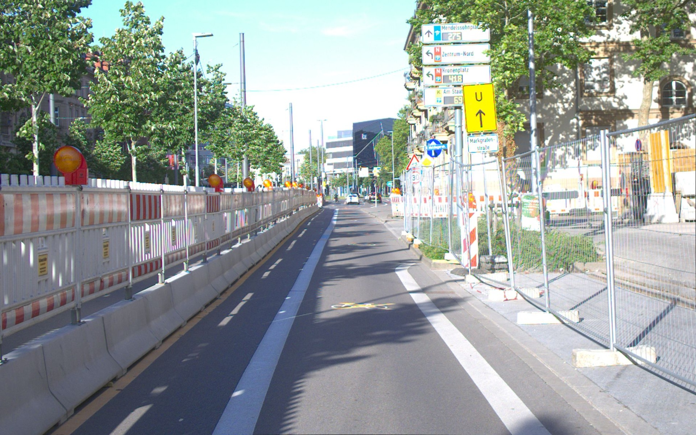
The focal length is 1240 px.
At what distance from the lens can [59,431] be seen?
7740mm

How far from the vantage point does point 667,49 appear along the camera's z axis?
5043 centimetres

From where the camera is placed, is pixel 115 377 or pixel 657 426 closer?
pixel 657 426

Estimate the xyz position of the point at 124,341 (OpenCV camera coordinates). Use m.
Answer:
(-1.89, 1.08, 10.58)

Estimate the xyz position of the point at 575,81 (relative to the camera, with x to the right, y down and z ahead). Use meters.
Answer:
(10.82, -6.18, 58.49)

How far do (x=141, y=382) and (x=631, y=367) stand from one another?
4.16 metres

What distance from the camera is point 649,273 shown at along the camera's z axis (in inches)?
792

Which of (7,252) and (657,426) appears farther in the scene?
(657,426)

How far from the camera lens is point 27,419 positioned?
7.38 m

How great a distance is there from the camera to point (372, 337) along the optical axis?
1369 cm

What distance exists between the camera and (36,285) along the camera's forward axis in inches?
314

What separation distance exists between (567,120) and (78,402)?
51.8 m

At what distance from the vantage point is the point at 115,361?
10.1m

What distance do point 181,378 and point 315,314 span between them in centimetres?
596

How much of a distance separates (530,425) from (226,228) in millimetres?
11885

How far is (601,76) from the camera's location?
58.7m

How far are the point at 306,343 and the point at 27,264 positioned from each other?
573 cm

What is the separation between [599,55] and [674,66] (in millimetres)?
8084

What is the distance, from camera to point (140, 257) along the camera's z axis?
11.8 metres

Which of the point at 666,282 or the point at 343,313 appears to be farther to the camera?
the point at 666,282

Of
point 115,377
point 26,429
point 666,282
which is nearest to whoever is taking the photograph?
point 26,429

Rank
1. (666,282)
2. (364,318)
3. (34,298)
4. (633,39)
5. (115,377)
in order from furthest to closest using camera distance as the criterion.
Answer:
1. (633,39)
2. (666,282)
3. (364,318)
4. (115,377)
5. (34,298)

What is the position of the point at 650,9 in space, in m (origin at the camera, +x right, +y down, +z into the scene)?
(12.16, -8.06, 49.48)
